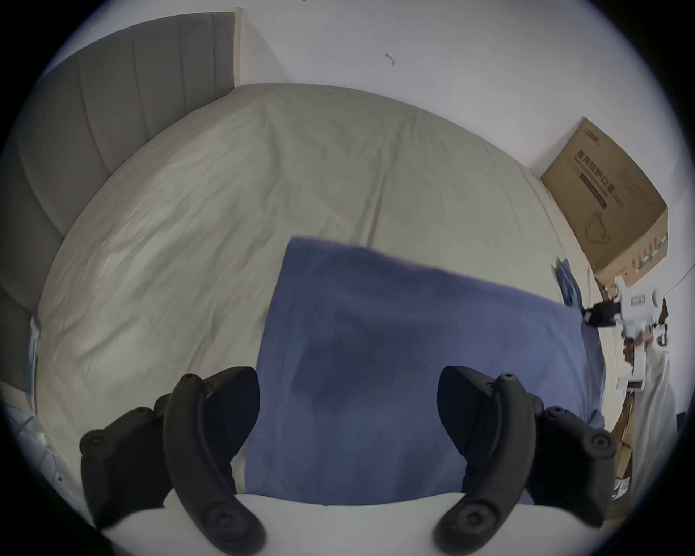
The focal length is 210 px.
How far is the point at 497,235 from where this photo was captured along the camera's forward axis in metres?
0.27

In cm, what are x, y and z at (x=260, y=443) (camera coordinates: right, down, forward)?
(-6.1, 11.6, 10.5)

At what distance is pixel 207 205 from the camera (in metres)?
0.19

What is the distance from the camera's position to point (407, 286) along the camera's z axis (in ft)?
0.61

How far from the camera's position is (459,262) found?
216 mm

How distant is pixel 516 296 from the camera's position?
8.49 inches

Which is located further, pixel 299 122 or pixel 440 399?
pixel 299 122

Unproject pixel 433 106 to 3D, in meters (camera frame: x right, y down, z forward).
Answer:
(0.336, -0.676, 0.572)

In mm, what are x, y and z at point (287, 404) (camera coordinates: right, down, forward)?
(-42, 88, 123)

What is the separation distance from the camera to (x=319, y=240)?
191 millimetres

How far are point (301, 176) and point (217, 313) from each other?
0.603 feet

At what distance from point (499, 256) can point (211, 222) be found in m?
0.36

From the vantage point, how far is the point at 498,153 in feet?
1.84

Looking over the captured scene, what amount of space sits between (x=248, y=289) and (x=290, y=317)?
44mm

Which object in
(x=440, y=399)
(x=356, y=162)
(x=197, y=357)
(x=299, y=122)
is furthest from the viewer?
(x=299, y=122)

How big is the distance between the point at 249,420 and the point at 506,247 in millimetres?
365

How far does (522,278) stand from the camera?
235 mm

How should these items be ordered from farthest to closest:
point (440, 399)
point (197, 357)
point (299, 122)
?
1. point (299, 122)
2. point (197, 357)
3. point (440, 399)

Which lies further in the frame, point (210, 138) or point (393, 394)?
point (210, 138)

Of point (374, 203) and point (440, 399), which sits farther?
point (374, 203)

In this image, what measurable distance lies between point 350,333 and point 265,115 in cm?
45.4

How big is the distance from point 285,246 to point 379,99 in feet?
2.29

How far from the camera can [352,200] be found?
0.23 m
